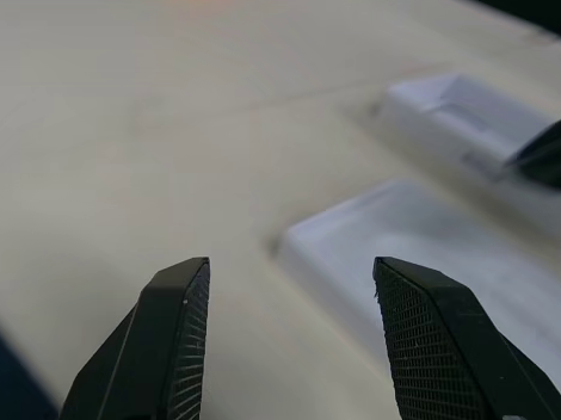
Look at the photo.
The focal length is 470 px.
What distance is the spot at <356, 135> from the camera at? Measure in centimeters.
The spot at <356, 135> has a depth from the camera of 32.5 cm.
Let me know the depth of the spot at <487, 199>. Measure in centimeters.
The distance from the camera to the spot at <487, 199> is 29.9 cm.
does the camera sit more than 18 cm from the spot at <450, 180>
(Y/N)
Y
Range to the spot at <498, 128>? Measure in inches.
From the lens, the spot at <498, 128> is about 14.7 in away.
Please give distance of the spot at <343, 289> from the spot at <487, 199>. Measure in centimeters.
From the spot at <343, 289> to the spot at <487, 199> it is 14.5 cm.
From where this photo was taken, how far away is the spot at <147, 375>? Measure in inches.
In camera coordinates, the spot at <147, 375> has a depth of 2.4 in.
